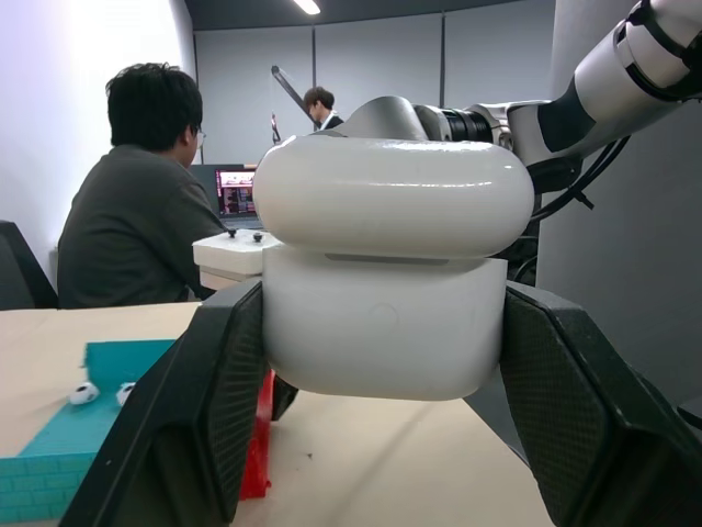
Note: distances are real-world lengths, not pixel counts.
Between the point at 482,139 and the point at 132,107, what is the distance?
2.800 ft

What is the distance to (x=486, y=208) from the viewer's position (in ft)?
0.244

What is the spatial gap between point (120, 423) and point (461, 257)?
6.1cm

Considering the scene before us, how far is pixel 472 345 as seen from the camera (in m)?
0.083

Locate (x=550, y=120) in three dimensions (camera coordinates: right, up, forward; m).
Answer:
(0.157, 0.114, 0.330)

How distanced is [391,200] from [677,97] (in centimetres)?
30.9

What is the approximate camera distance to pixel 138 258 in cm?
88.1

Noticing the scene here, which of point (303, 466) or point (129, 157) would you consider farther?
point (129, 157)

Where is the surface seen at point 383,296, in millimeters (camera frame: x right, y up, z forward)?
(7, -6, 83)

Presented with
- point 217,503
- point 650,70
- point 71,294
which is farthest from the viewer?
point 71,294

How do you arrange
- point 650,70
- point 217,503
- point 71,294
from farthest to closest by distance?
point 71,294 > point 650,70 > point 217,503

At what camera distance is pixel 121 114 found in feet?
3.034

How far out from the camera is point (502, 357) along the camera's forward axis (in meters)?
0.091

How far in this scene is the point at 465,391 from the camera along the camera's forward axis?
3.33 inches

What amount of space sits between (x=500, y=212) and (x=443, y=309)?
0.068 ft

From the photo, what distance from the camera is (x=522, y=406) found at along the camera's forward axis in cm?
8.0

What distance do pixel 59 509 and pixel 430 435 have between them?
22.9 cm

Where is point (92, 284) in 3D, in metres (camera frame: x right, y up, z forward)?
(-0.515, -0.035, 0.871)

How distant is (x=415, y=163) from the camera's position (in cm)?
7.7

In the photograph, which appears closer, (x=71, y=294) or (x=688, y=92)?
(x=688, y=92)

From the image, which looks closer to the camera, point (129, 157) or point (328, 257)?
point (328, 257)

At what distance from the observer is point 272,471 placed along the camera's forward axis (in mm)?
272
